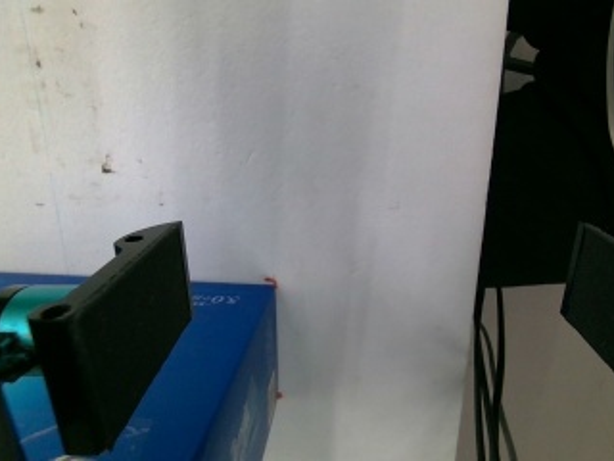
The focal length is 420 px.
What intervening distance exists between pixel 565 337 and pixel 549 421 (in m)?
0.27

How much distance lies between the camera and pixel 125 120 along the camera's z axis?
0.931ft

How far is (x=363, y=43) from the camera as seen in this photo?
255 millimetres

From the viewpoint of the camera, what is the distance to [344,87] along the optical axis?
0.26 m

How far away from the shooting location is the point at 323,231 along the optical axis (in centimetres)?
29.0

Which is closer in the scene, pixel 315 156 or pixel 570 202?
pixel 315 156

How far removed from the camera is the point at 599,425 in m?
1.11

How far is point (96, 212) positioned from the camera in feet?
1.00

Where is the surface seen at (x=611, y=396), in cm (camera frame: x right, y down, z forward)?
(84.2, 46.0, 108.1)

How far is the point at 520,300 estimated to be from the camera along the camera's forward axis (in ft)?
3.34

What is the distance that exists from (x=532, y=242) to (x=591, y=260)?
326 millimetres

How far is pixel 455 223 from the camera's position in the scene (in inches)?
10.99

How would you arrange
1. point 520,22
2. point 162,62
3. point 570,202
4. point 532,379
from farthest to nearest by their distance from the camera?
point 532,379, point 520,22, point 570,202, point 162,62

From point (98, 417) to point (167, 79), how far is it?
247 millimetres

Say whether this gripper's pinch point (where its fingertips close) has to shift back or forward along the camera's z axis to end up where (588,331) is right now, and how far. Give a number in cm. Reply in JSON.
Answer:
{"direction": "back", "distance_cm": 2.3}

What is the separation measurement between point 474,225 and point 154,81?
232mm

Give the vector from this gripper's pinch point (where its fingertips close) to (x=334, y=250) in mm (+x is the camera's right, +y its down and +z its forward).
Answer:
(1, 7, 181)

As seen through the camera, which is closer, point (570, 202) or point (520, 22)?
point (570, 202)

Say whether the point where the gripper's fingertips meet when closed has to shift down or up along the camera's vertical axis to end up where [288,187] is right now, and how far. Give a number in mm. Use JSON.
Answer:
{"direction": "up", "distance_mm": 37}

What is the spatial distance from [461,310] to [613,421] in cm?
120.5

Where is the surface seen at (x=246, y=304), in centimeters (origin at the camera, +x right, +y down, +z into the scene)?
(-3.8, 4.8, 27.4)

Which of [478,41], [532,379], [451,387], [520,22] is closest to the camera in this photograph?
[478,41]

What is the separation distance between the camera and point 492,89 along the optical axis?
0.25m

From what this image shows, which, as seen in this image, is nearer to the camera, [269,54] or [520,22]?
[269,54]

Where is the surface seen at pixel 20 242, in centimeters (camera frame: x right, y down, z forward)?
(-20.7, 0.9, 31.7)

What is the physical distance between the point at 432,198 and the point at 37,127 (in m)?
0.27

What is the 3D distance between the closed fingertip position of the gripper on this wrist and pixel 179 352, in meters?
0.15
